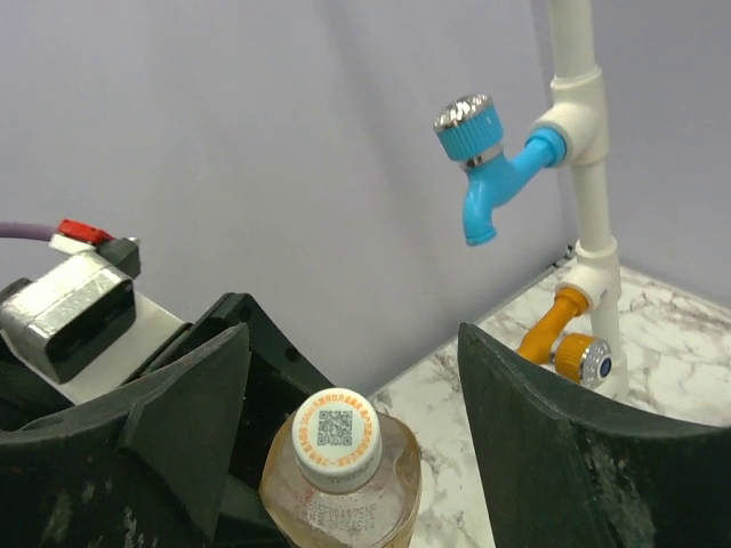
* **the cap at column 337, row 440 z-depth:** 14.2 cm.
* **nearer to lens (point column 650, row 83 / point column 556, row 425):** Point column 556, row 425.
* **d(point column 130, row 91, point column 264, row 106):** 14.4 cm.
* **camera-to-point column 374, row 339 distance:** 76.5 cm.
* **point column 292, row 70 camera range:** 53.4 cm.
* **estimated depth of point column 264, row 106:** 53.7 cm.
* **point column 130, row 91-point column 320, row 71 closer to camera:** Point column 130, row 91.
